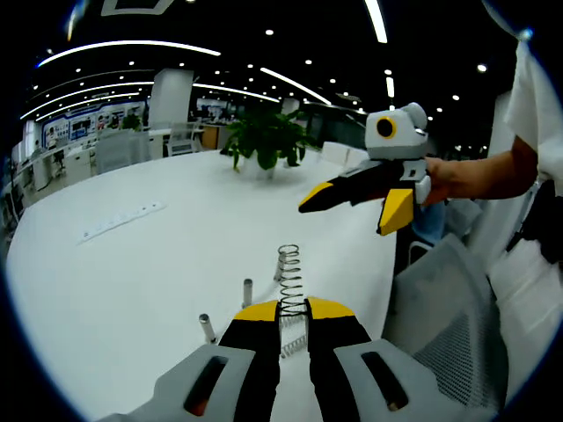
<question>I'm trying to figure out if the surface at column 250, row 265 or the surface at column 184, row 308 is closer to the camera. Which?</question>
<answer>The surface at column 184, row 308.</answer>
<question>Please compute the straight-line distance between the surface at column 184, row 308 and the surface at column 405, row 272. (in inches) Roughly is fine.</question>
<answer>17 inches.</answer>
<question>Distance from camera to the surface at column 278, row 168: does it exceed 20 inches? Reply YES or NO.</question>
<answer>YES.</answer>
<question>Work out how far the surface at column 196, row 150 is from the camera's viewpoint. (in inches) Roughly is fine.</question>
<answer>109 inches.</answer>
